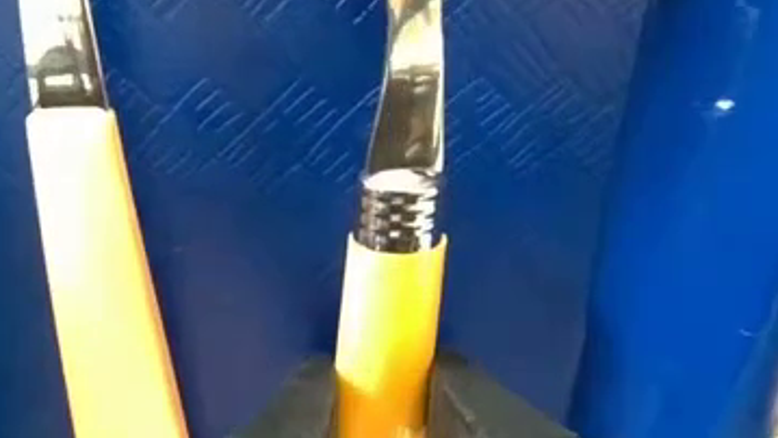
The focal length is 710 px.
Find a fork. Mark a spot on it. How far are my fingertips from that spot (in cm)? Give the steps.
Where the fingertips would meet: at (381, 384), depth: about 10.9 cm
Fork: at (74, 196), depth: about 9.5 cm
Forward = object depth - fingertip depth = 9.5 - 10.9 = -1.4 cm
Right of the fingertips: about -4.3 cm
Down from the fingertips: about -2.8 cm
Total distance = sqrt(forward^2 + right^2 + down^2) = sqrt((-1.4)^2 + (-4.3)^2 + (-2.8)^2) = 5.3 cm
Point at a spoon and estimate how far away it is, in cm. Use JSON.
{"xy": [406, 66], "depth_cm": 8.9}
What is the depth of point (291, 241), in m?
0.103
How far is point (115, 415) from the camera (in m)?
0.111
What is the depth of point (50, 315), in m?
0.110
